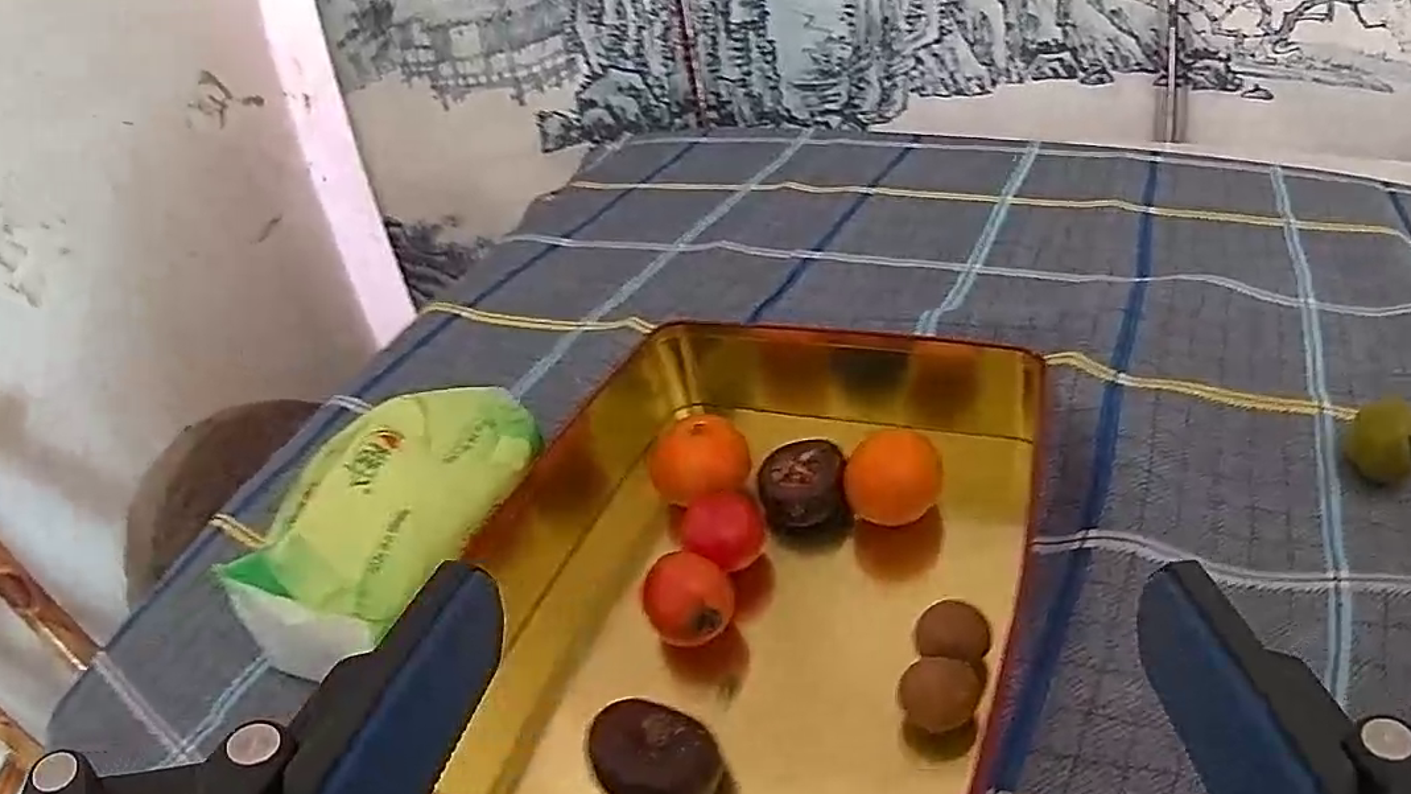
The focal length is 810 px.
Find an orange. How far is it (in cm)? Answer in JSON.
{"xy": [895, 470], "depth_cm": 29.8}
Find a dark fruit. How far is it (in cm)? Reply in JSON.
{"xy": [654, 757], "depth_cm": 20.3}
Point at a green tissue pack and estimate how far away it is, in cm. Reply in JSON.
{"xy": [390, 501], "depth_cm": 26.1}
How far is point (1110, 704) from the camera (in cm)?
23.1
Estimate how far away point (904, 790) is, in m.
0.218
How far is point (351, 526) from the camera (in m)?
0.249
